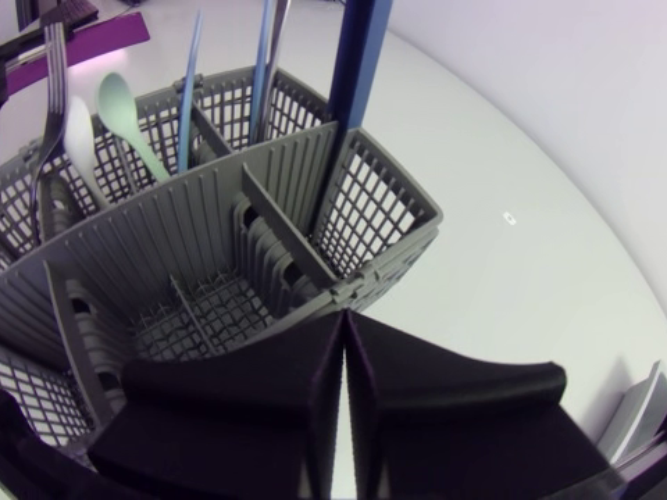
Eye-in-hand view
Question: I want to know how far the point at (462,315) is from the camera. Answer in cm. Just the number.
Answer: 25

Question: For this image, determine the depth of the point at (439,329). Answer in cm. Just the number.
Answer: 24

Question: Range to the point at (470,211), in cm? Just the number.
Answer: 32

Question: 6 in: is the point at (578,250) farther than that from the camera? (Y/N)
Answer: Y

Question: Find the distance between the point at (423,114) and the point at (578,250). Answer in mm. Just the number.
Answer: 300

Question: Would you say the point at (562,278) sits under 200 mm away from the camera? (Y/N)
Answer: N

